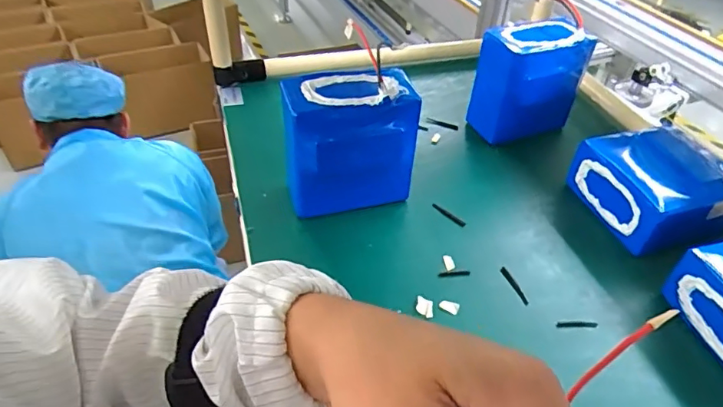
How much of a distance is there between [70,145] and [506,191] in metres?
0.812

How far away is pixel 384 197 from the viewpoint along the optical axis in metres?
0.638

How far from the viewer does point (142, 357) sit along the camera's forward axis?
0.282 m

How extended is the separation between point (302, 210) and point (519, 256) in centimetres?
26.3

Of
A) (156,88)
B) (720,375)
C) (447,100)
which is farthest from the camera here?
(156,88)

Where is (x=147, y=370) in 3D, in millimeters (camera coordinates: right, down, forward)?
(-116, 90, 286)

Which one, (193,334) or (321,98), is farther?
(321,98)

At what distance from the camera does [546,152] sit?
75.9 centimetres

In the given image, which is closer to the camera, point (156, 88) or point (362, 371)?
point (362, 371)

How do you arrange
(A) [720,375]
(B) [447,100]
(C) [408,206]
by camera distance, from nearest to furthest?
(A) [720,375]
(C) [408,206]
(B) [447,100]

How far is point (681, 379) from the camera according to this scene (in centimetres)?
48.6

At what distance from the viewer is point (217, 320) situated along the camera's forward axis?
22.9 centimetres

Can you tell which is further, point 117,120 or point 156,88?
point 156,88

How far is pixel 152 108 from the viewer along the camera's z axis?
79.65 inches

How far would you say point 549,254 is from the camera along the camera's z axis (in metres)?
0.591

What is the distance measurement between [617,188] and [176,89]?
5.889ft

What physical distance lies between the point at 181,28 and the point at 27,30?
2.083ft

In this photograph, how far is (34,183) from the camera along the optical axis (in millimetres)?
940

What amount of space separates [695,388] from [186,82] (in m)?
1.925

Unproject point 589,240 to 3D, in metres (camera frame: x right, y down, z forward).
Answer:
(0.286, 0.047, 0.636)

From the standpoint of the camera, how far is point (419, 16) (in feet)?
8.306

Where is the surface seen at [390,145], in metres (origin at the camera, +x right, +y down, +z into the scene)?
(0.032, -0.065, 0.573)

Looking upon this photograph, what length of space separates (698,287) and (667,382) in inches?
3.85
